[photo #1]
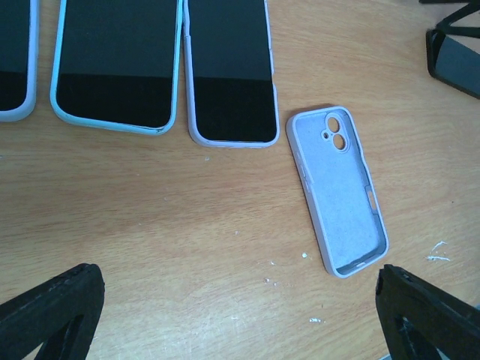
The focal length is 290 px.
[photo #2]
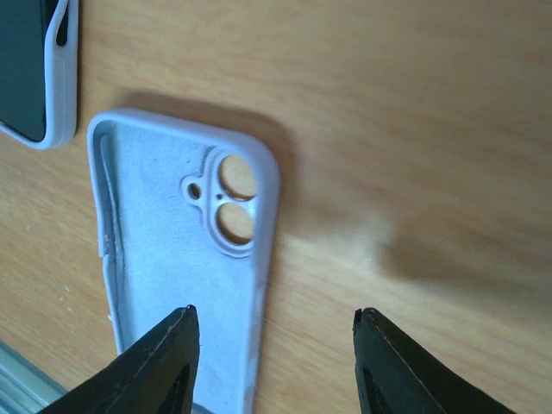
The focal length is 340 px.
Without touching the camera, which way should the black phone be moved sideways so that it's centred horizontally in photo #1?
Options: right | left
right
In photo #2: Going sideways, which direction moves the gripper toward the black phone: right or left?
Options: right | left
left
